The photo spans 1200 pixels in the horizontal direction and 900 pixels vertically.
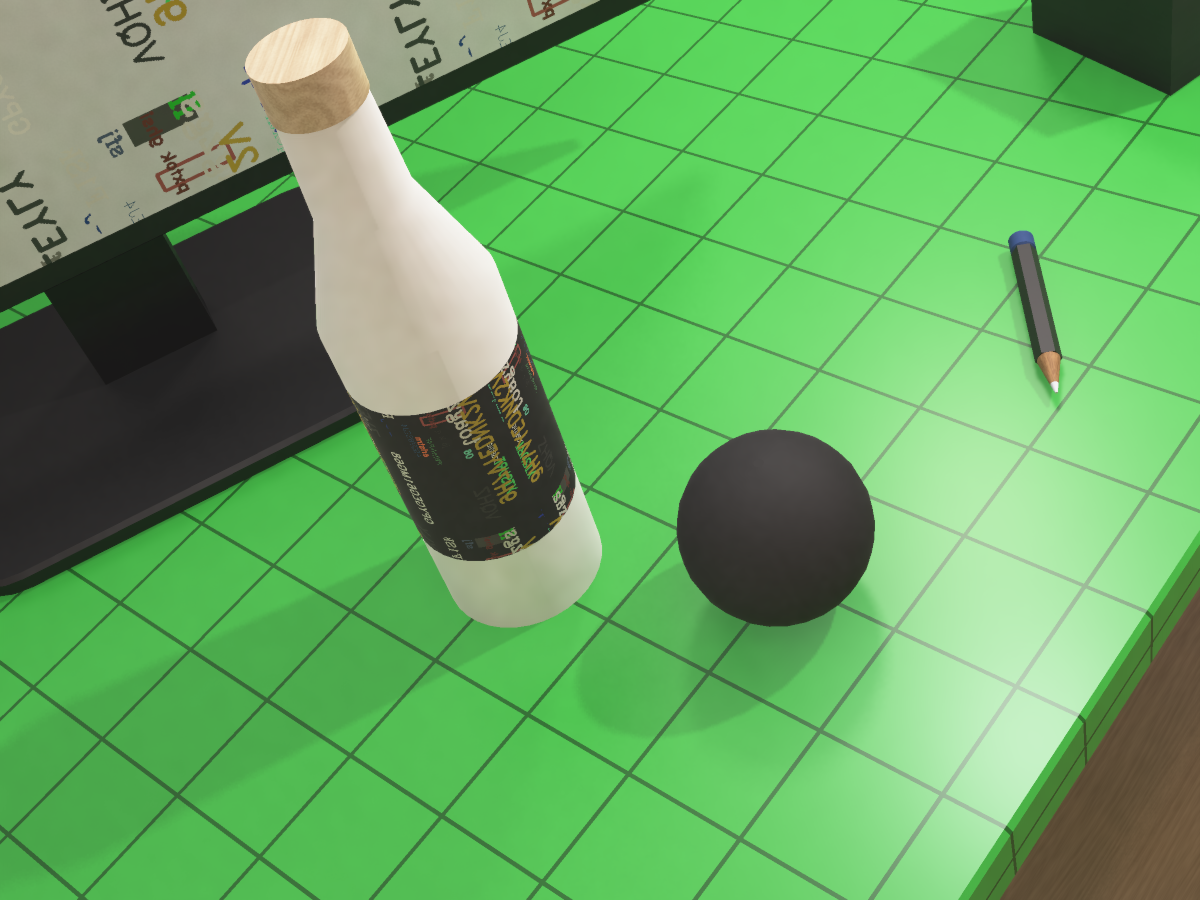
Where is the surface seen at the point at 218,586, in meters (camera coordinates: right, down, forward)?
(-0.151, 0.054, 0.637)

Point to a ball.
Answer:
(775, 527)

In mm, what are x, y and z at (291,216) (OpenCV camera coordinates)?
(-148, -112, 775)

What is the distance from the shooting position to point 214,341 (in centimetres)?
72.5

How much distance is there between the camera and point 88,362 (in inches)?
29.02

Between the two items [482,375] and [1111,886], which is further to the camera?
[1111,886]

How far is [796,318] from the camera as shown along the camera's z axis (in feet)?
2.163

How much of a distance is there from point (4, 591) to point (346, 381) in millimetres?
234

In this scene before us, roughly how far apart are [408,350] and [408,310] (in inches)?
0.50

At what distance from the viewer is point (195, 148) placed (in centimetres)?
66.0

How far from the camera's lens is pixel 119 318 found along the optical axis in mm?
705

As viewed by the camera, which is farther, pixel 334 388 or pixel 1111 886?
pixel 1111 886

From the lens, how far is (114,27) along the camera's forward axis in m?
0.615

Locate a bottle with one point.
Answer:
(427,345)

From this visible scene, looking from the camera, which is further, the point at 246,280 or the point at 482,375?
the point at 246,280

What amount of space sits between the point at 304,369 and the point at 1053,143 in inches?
13.28

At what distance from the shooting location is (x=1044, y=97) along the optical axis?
2.346 ft

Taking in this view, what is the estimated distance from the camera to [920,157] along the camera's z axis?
0.708m

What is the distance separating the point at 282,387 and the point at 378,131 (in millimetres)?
255
